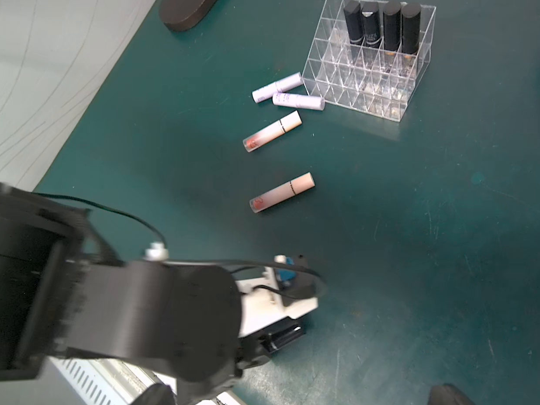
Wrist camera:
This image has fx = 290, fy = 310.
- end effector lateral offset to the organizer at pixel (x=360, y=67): 8.6 cm right
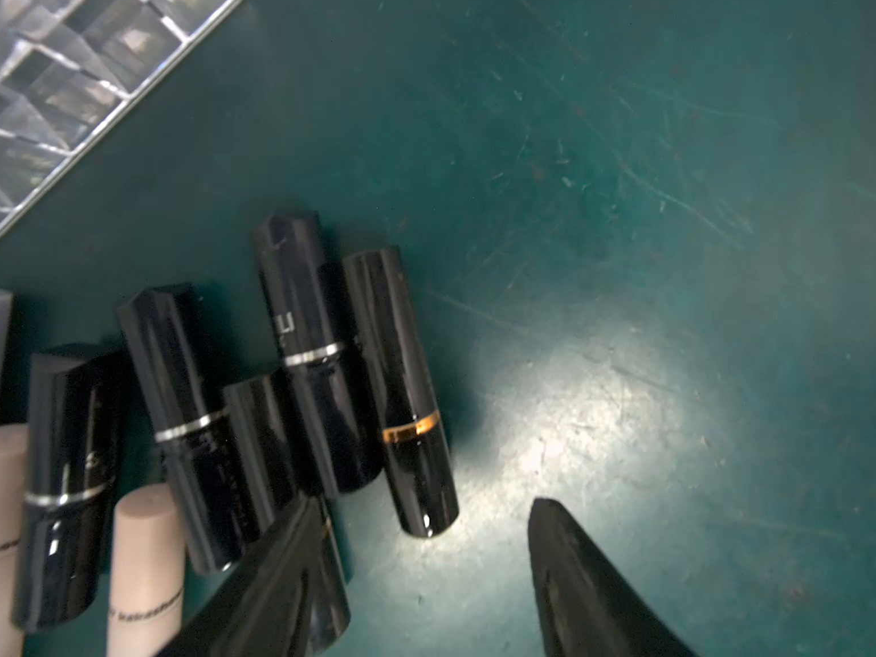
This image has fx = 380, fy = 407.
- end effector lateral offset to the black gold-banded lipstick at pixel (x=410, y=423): 0.4 cm left
